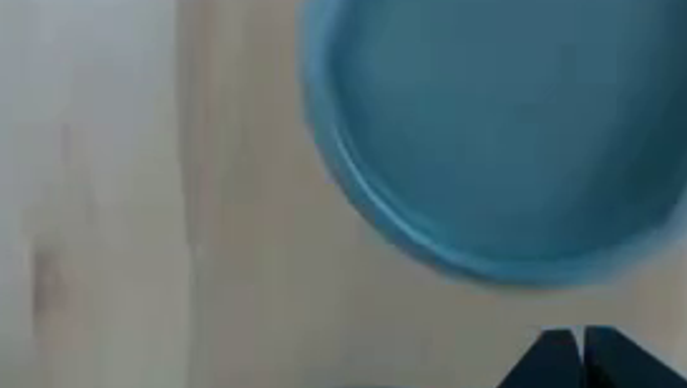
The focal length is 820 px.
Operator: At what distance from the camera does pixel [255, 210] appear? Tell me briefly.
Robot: From the viewpoint of this photo, pixel [255, 210] is 165 mm away.
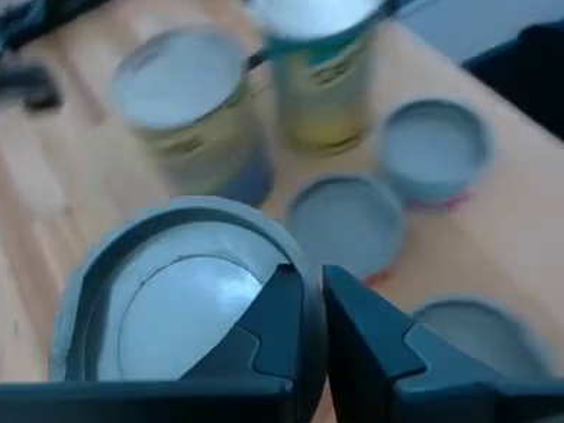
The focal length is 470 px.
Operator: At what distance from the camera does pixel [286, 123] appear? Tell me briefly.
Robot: From the viewpoint of this photo, pixel [286, 123] is 305 mm away.
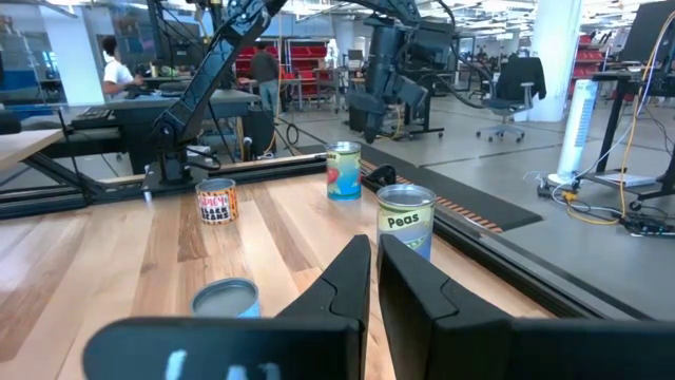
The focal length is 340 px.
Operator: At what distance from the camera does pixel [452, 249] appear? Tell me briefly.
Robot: From the viewpoint of this photo, pixel [452, 249] is 476 mm away.
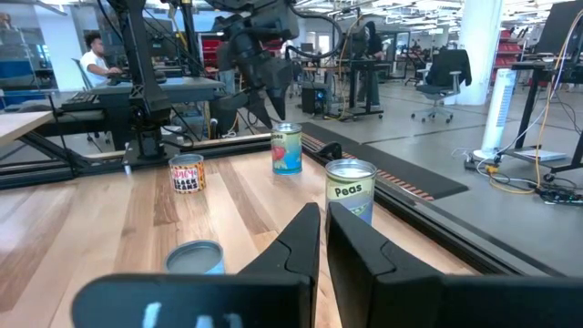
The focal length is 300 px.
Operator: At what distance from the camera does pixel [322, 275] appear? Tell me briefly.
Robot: From the viewpoint of this photo, pixel [322, 275] is 351 mm away.
